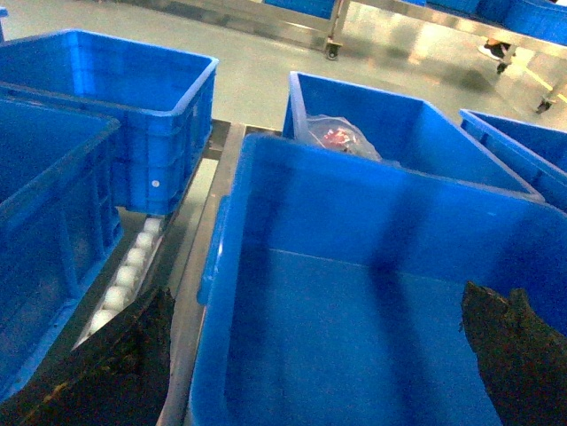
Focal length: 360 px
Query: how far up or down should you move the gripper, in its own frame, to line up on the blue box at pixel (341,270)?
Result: 247 mm down
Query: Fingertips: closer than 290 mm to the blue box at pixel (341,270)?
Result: nope
